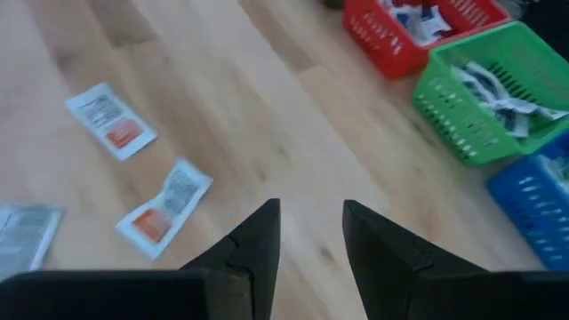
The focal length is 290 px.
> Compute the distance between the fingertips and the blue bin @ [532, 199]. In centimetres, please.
22.7 cm
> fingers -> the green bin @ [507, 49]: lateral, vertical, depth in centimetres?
right by 23.4 cm, up by 6.0 cm, forward by 24.4 cm
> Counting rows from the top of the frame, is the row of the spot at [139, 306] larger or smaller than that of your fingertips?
larger
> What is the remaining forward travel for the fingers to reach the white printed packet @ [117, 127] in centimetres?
10.9 cm
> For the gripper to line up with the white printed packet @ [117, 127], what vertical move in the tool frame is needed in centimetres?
up by 0.5 cm
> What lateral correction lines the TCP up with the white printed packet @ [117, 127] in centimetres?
left by 13.3 cm
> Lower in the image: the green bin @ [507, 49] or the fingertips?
the fingertips
